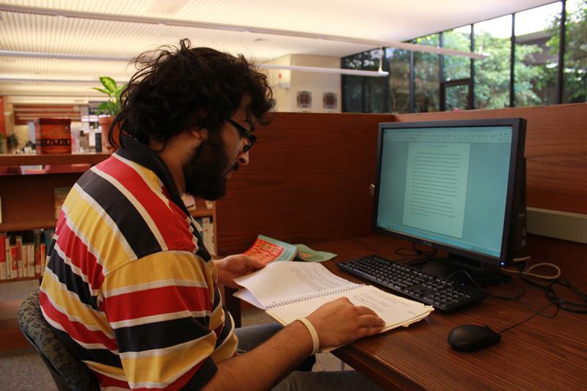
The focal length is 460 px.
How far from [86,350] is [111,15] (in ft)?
15.8

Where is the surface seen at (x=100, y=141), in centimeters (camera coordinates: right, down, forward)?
(-134, -38, 320)

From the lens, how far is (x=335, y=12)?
7.32 meters

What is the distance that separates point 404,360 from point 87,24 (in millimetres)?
8156

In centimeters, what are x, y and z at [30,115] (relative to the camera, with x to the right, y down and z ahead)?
(-969, -295, 1692)

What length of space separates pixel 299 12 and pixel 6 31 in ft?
16.6

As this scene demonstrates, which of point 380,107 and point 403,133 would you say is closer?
point 403,133

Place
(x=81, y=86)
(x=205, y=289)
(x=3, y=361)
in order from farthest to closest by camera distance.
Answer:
(x=81, y=86) > (x=3, y=361) > (x=205, y=289)

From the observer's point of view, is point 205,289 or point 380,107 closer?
point 205,289

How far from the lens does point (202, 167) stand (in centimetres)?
91

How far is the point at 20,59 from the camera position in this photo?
10.3m

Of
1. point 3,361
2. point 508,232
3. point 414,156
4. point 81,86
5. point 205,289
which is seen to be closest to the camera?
point 205,289

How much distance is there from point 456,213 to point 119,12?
23.1 feet

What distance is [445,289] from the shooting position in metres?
1.06

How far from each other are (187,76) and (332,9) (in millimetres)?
6799

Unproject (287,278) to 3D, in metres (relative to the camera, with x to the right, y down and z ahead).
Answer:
(-0.02, 0.22, 1.21)

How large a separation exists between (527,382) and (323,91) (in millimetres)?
11246

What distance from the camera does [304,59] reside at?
36.6ft

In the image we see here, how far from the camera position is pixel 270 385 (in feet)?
2.62

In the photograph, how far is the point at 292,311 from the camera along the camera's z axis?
1.01 meters

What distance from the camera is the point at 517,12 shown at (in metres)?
7.27

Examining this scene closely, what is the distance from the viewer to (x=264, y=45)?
32.0 feet

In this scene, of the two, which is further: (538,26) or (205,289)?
(538,26)
